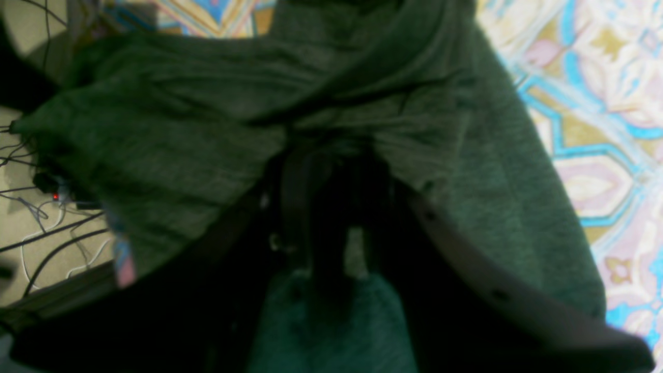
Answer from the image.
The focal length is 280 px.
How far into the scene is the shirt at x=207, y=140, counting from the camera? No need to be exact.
126 mm
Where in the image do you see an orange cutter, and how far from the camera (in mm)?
I can't answer that: there isn't an orange cutter in the photo.
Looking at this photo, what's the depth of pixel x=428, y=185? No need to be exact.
114 mm
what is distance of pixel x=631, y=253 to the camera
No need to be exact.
124 mm
